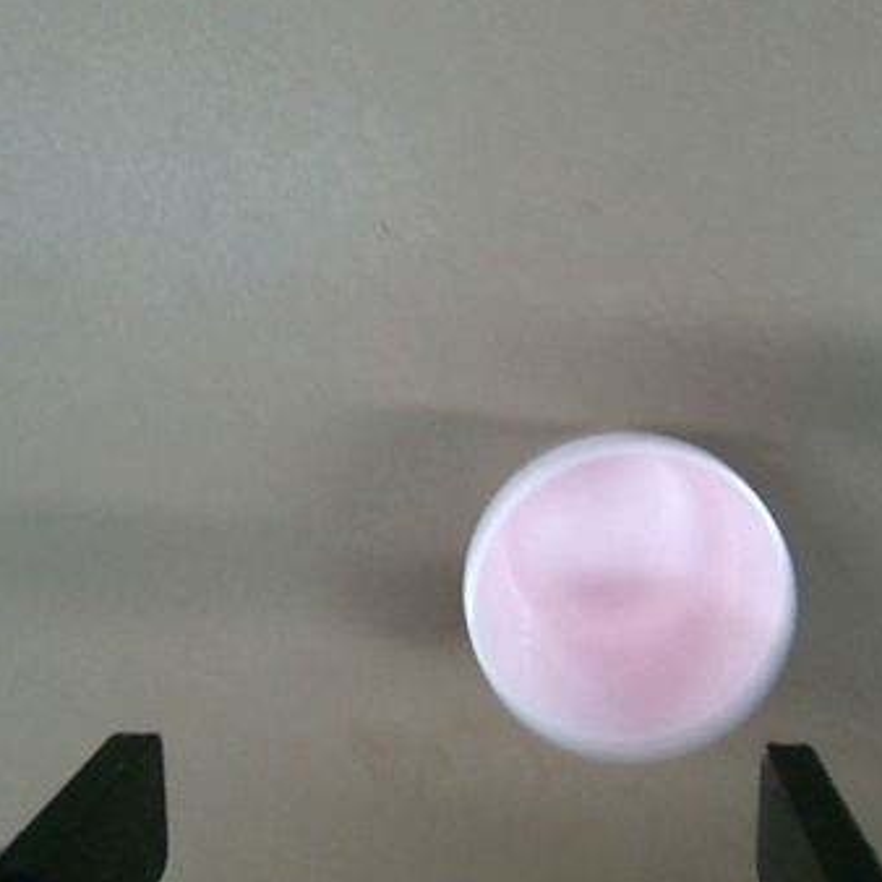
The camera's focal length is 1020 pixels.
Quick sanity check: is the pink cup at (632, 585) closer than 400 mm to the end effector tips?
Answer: Yes
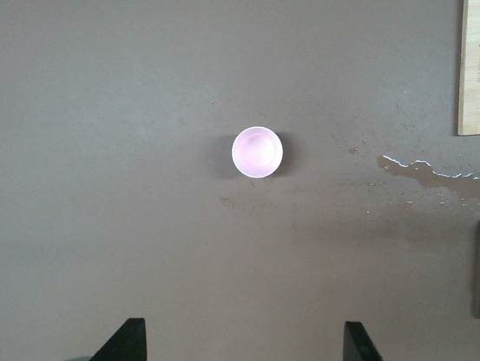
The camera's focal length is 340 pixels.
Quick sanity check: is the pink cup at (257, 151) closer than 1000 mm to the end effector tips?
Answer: Yes
